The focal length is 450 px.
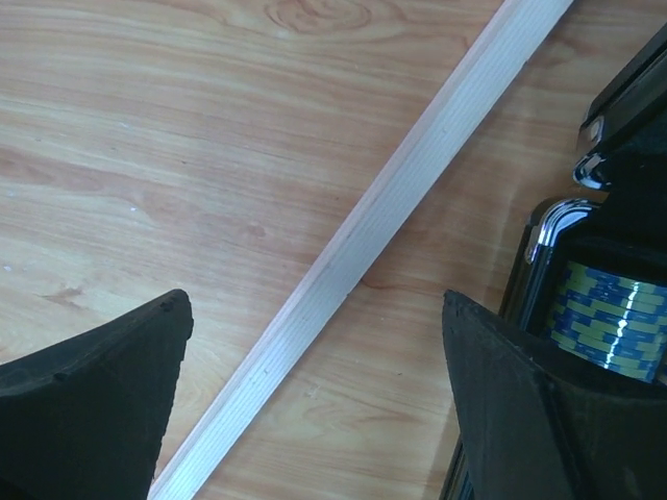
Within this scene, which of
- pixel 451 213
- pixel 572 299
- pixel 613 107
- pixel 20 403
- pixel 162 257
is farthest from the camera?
pixel 162 257

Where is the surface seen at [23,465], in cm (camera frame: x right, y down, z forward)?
(-4.9, 3.4, 7.0)

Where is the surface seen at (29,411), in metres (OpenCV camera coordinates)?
(-0.049, 0.026, 0.071)

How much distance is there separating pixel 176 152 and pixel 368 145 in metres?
0.09

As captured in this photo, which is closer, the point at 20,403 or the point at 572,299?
the point at 20,403

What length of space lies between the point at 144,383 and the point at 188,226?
115 mm

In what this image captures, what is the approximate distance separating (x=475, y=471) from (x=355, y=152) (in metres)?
0.13

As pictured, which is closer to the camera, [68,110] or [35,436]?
[35,436]

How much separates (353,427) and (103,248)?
15.5 cm

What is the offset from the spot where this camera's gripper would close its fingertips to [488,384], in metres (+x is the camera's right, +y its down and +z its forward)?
(0.043, 0.013, -0.048)

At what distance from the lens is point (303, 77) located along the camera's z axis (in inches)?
7.74

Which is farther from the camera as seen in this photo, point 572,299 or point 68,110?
point 68,110

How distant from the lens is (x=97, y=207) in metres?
0.22

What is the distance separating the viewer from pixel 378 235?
0.19 metres

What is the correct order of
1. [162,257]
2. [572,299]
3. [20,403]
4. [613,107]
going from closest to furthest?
[20,403], [613,107], [572,299], [162,257]

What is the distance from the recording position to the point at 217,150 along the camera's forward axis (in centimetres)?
20.8

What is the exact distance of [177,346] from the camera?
137 mm

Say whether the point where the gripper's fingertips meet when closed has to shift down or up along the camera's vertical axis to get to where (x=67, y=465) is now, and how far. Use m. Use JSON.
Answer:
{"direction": "down", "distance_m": 0.022}

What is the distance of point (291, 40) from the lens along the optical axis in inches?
7.66

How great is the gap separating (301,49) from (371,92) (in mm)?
36

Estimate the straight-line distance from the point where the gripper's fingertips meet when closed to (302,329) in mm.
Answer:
58

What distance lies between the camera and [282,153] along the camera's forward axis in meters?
0.20

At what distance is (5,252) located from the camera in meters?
0.23

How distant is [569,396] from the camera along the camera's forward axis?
0.221 feet

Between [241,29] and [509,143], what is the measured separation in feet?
0.42

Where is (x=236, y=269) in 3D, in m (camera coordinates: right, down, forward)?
(-0.047, 0.009, 0.217)

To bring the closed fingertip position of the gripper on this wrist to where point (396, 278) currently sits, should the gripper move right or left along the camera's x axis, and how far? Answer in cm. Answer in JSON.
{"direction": "right", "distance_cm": 3.6}
